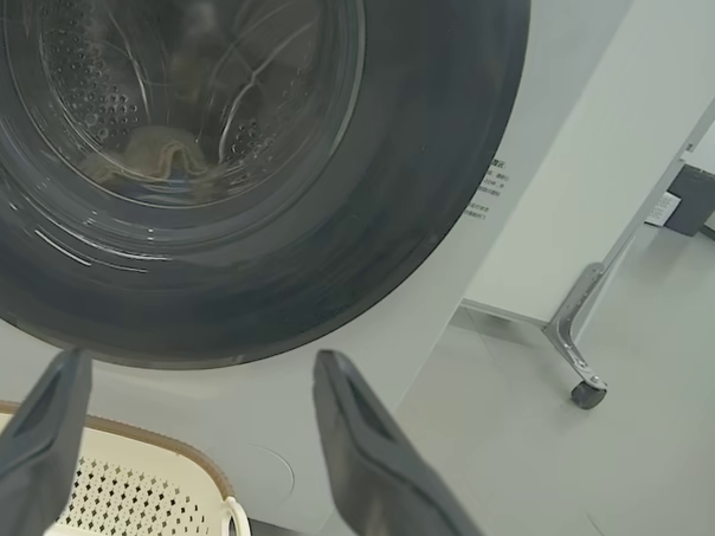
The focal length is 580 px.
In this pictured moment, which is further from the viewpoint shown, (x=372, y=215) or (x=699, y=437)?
(x=699, y=437)

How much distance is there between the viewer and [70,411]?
8.3 cm

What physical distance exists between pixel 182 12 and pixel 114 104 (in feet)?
0.305

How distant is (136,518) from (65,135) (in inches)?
14.96

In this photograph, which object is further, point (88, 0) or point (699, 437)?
point (699, 437)

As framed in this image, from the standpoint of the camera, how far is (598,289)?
1394 mm

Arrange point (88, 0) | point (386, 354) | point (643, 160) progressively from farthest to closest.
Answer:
point (643, 160) → point (386, 354) → point (88, 0)

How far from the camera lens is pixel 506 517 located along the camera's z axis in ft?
2.868

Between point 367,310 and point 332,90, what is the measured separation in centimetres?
16.8

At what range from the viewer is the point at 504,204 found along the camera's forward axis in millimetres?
482

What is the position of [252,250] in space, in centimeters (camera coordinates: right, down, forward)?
(-8.3, -1.4, 46.5)

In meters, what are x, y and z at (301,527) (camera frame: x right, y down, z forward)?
(-0.061, 0.289, 0.641)

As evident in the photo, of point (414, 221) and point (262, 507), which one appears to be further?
point (262, 507)

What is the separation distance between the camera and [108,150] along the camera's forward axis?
18.10 inches

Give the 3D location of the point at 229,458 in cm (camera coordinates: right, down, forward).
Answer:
(-12.9, 19.8, 58.1)

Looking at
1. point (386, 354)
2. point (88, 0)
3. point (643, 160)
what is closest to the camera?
point (88, 0)

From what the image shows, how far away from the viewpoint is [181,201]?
47.9 cm

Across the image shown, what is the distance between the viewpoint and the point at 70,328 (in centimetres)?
44.1

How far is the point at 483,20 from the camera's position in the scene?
0.385m

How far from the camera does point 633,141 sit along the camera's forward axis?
4.014 feet

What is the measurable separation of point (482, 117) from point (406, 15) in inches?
3.20

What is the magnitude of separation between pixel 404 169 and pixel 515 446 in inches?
29.57

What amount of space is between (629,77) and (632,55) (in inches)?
1.52
